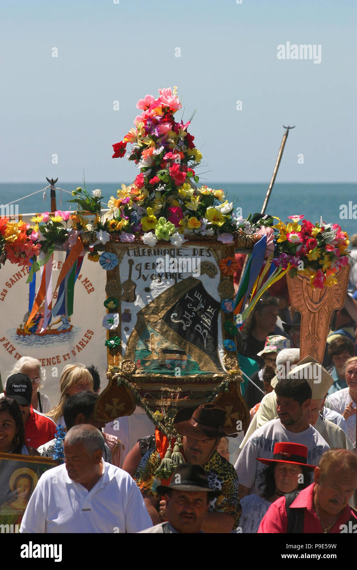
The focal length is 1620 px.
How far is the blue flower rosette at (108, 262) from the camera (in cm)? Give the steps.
Endpoints: (98, 261), (118, 261)
Real size ≈ 15.2 cm
Size in pixels = 118 - 98 = 20 px
Distance = focal length · real size / size in pixels = 1620 · 15.2 / 20 = 1231.2 cm
